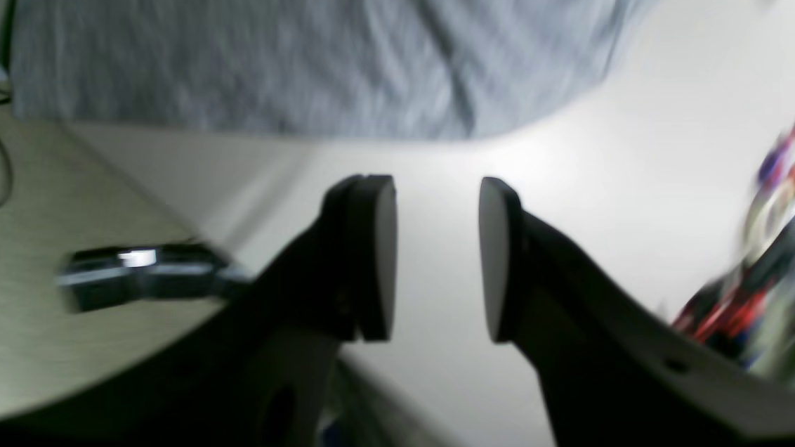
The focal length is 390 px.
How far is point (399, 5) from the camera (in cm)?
21.4
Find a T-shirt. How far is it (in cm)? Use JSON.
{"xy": [302, 50], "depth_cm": 19.8}
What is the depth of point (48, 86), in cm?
15.3
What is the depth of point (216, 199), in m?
0.20
